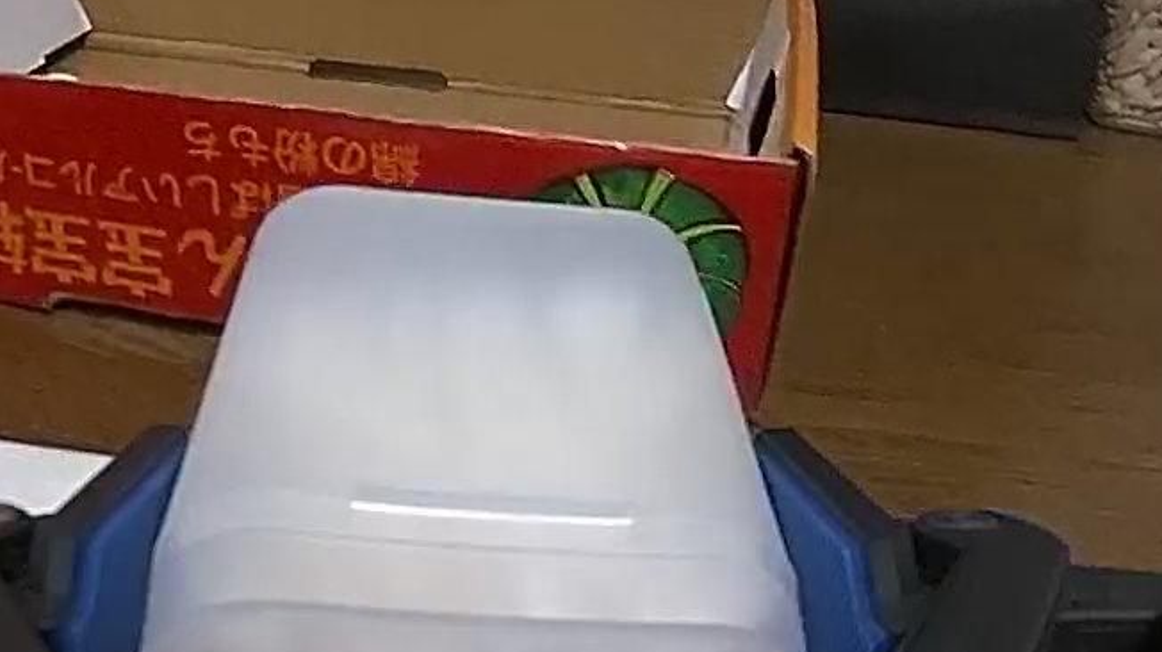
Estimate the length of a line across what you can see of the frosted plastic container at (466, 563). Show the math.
True size ≈ 5.3 cm
Edge pixels: (168, 513), (770, 513)
Size in pixels = 770 − 168 = 602 px
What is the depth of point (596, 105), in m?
0.52
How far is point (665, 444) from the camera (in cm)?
12.3
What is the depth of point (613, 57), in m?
0.52
